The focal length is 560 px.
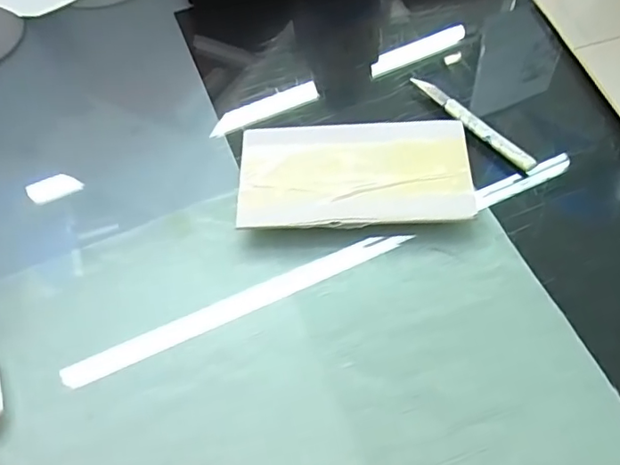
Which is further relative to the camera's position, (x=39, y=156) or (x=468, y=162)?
(x=39, y=156)

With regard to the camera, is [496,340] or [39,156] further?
[39,156]

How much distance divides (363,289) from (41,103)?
0.354m

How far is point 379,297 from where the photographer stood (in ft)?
1.093

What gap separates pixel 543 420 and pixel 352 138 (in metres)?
0.211

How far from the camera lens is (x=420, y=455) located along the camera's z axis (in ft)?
0.940

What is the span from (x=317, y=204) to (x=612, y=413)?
20.6 centimetres

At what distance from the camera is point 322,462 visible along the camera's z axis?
0.292 metres

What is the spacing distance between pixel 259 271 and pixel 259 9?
345 millimetres

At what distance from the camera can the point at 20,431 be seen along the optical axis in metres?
0.317

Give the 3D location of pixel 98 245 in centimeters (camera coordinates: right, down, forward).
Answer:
(-13.8, 0.8, 37.7)

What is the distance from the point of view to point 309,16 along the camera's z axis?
55.7cm

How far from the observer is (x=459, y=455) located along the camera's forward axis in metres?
0.284

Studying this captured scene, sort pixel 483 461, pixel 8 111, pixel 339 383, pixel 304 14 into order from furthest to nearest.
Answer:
pixel 304 14
pixel 8 111
pixel 339 383
pixel 483 461

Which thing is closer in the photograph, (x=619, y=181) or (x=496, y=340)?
(x=496, y=340)

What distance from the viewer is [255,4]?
0.595 meters

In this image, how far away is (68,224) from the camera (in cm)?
51.0

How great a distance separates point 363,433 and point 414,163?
0.565ft

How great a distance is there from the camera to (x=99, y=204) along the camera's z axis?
52.6 cm

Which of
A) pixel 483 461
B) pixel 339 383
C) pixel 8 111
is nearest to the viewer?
pixel 483 461

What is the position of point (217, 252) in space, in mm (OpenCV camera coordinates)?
(-59, 13, 367)

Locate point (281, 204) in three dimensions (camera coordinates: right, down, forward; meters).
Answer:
(-0.018, -0.018, 0.362)

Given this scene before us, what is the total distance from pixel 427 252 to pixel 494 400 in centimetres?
9.8
